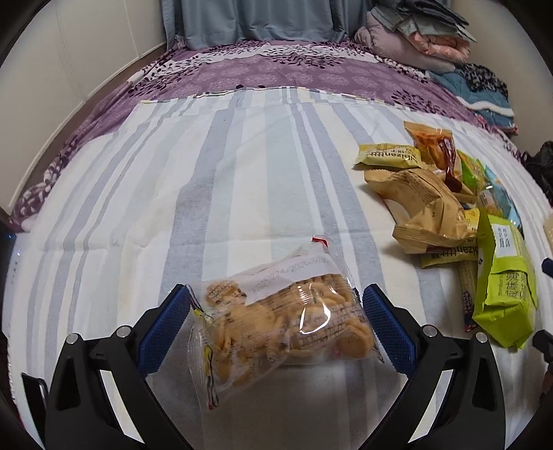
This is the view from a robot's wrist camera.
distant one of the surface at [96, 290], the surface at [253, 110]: the surface at [253, 110]
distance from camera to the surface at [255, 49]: 72 centimeters
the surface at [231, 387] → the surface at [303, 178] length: 17 centimeters
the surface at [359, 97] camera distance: 45 centimeters
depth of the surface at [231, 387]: 8 centimeters
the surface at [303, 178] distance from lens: 19 centimeters
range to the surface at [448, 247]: 12 centimeters
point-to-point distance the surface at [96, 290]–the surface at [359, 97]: 63 centimeters
